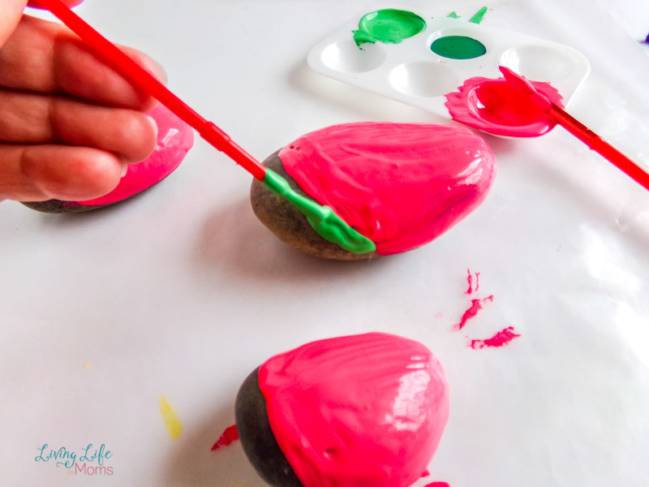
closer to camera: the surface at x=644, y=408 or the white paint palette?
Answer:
The surface at x=644, y=408
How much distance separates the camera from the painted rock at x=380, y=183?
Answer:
Roughly 22.4 centimeters
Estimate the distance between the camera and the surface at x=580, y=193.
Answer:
Roughly 26.3 centimeters
